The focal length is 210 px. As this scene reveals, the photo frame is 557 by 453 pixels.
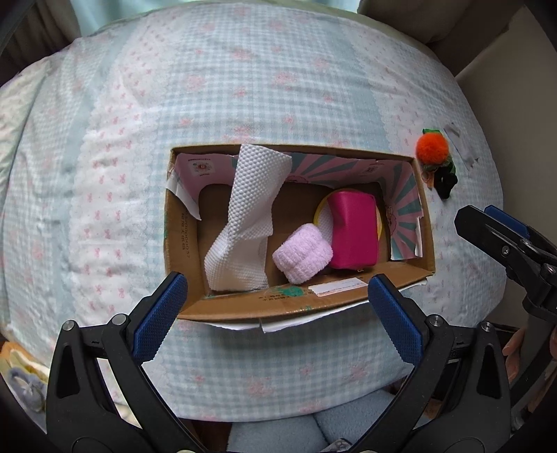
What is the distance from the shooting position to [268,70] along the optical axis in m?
0.355

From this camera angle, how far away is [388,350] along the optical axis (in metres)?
0.297

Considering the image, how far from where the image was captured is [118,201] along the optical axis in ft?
0.895

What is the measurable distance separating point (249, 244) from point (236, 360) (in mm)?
188

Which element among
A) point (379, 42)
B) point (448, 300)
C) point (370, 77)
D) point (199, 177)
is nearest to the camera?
point (199, 177)

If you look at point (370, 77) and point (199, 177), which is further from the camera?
point (370, 77)

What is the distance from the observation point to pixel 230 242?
0.213m

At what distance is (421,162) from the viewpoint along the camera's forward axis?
1.240 ft

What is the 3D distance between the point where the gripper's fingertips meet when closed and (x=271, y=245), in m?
0.169

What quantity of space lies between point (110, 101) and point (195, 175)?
30.6 centimetres

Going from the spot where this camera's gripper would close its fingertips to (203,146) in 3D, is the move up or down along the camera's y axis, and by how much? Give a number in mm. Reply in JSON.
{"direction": "up", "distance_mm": 106}

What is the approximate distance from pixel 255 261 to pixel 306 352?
171 millimetres

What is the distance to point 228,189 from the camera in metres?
0.297

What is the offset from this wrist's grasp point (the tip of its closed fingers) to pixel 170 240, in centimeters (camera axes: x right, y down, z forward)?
(-10.6, -0.9, 6.2)

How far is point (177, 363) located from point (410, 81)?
2.665ft

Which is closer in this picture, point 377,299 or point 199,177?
point 377,299

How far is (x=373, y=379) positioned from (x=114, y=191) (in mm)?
563

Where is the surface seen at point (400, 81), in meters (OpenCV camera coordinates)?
(0.319, -0.348, 0.418)

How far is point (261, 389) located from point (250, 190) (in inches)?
12.04

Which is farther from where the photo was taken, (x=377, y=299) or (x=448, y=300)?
(x=448, y=300)

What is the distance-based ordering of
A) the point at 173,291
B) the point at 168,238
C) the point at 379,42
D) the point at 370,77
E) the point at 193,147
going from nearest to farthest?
1. the point at 173,291
2. the point at 168,238
3. the point at 193,147
4. the point at 370,77
5. the point at 379,42

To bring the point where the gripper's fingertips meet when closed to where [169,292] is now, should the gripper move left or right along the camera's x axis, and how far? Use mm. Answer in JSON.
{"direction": "left", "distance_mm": 52}

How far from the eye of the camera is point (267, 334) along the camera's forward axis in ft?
0.912

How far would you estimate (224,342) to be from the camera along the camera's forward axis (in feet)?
0.870

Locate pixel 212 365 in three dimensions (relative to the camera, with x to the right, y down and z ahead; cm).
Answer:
(-10.0, 22.8, 25.4)

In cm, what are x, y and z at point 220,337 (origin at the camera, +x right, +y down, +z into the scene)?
(-8.4, 17.7, 26.6)

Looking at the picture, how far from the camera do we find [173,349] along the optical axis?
24.9 cm
